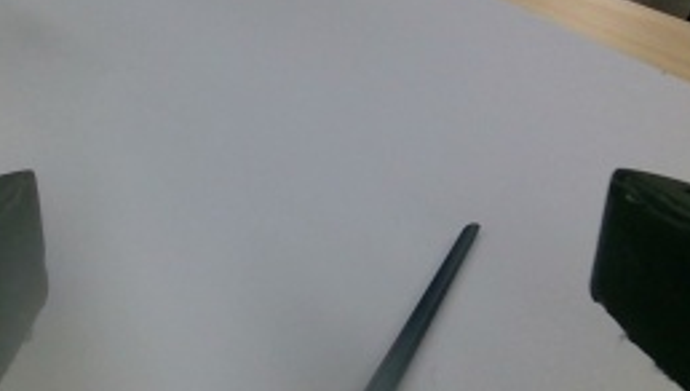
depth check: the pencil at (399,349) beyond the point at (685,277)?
Yes

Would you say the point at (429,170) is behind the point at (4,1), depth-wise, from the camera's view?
No

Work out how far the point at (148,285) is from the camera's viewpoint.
0.203 meters

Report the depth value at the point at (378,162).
0.254 meters

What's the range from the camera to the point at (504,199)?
0.242 meters

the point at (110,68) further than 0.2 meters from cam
Yes

